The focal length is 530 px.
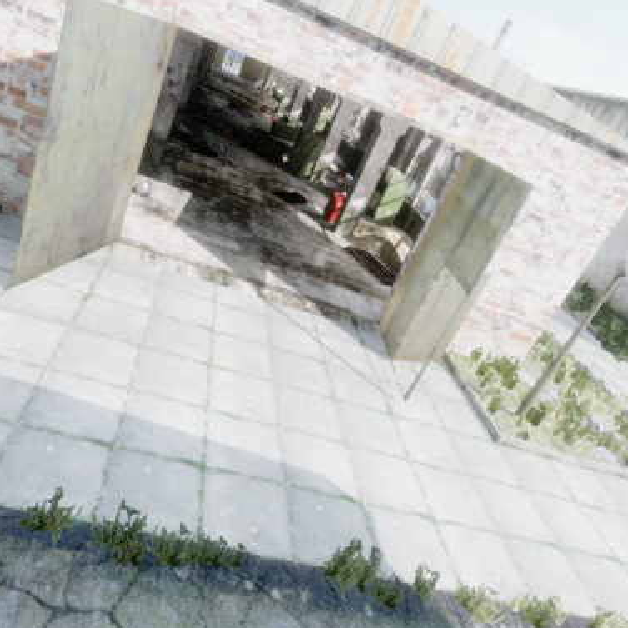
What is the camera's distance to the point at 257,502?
19.4 feet

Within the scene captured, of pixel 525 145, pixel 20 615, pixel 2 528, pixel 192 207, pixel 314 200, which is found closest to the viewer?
pixel 20 615

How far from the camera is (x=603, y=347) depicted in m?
17.3

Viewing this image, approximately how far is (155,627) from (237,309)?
19.2ft

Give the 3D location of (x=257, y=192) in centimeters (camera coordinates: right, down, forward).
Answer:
(-182, -389, 1665)

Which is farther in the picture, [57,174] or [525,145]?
[525,145]

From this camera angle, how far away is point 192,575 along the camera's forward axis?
4.84 m

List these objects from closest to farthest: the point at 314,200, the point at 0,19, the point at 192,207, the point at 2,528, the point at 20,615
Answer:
the point at 20,615 < the point at 2,528 < the point at 0,19 < the point at 192,207 < the point at 314,200

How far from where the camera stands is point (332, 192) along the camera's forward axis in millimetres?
21216

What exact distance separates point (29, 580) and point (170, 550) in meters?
1.14

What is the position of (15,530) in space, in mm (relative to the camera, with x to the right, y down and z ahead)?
(-2538, 1827, 4487)

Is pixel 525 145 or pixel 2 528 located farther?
pixel 525 145

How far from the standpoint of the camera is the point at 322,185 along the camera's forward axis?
21569mm

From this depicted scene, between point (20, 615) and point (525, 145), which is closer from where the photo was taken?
point (20, 615)

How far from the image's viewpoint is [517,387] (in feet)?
38.5

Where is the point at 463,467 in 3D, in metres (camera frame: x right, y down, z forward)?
(2.22, 2.26, 8.20)

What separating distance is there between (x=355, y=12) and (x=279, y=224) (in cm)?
704

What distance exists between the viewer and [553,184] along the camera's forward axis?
10346mm

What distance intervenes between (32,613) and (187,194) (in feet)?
36.7

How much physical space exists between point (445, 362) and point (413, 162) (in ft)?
38.4

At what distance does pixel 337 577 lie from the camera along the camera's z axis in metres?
5.47

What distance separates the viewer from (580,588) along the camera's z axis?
22.8ft

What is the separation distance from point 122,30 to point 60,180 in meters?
2.16
